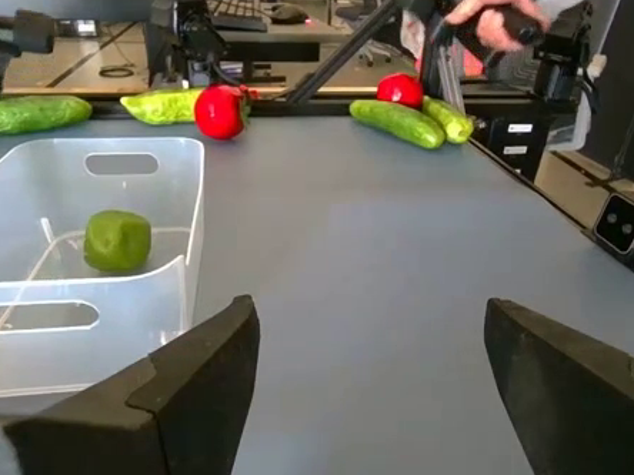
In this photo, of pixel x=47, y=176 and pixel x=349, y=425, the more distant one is pixel x=47, y=176.
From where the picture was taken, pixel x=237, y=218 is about 43.4 cm away.
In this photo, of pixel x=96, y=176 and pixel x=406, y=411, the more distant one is pixel x=96, y=176.
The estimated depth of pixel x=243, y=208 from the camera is 45.0 cm.
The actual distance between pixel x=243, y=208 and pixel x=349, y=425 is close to 25.4 cm.
